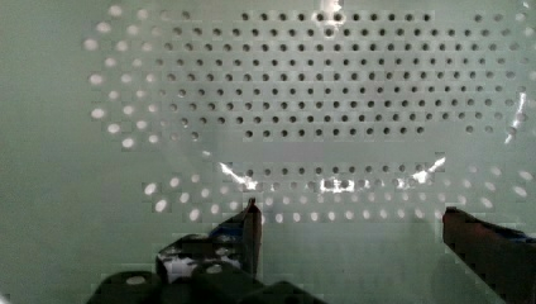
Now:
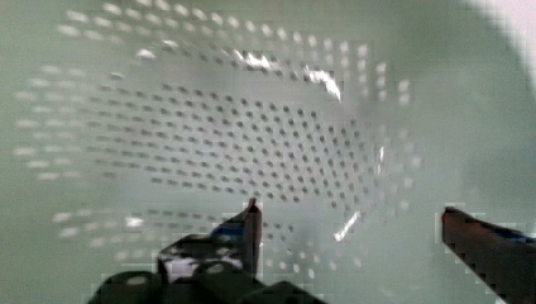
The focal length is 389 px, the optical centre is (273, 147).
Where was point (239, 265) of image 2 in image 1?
on the gripper
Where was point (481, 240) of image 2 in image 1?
on the gripper
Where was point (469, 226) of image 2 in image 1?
on the gripper
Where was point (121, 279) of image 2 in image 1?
on the gripper
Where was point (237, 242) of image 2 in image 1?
on the gripper
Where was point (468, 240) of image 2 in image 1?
on the gripper
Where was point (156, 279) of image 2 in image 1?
on the gripper
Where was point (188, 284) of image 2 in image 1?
on the gripper
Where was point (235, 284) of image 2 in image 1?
on the gripper
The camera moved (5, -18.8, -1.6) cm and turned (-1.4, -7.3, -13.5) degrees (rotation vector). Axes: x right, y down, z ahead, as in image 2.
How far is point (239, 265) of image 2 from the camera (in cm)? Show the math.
In image 1: it moves with the camera, so can't triangulate
Depth by eye ≈ 10.7 cm
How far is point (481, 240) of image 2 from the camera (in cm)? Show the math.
In image 1: it moves with the camera, so can't triangulate
Depth by eye ≈ 14.0 cm
